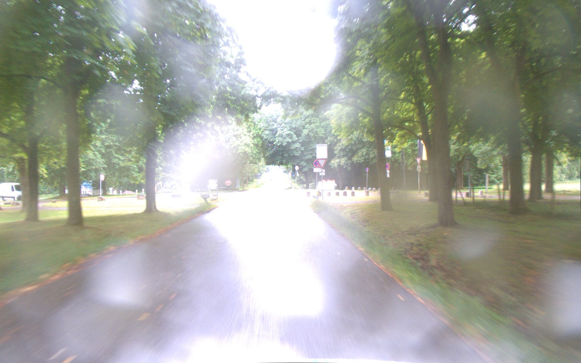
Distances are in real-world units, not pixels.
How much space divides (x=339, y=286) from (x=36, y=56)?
1299 centimetres

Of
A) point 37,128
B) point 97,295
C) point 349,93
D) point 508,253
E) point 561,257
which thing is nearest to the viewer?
point 97,295

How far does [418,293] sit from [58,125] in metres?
21.4

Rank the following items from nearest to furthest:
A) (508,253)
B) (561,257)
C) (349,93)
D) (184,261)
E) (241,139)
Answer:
(184,261)
(561,257)
(508,253)
(349,93)
(241,139)

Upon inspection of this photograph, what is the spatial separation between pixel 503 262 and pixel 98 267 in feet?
25.9

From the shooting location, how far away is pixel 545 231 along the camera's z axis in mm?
14172

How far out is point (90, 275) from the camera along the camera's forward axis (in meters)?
8.03

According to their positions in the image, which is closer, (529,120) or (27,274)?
(27,274)

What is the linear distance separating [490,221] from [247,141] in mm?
56688

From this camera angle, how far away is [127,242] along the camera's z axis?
12623 mm

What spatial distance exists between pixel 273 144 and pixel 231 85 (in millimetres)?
51272

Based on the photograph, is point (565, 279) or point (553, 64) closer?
point (565, 279)

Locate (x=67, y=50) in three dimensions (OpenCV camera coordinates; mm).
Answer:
(-6164, -3316, 13235)

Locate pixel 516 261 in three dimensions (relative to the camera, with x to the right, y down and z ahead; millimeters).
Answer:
(4572, 1629, 10119)

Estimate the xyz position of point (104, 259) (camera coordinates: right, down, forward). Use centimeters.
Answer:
(-398, 161, 1019)

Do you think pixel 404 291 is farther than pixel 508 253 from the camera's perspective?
No

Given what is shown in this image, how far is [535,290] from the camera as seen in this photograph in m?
8.06

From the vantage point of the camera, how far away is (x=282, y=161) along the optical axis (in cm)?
7578

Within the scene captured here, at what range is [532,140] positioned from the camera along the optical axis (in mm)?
29920

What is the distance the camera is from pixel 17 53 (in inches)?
566

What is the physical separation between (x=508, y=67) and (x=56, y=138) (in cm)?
2361

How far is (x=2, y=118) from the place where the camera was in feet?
58.2

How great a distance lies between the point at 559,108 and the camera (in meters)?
22.9
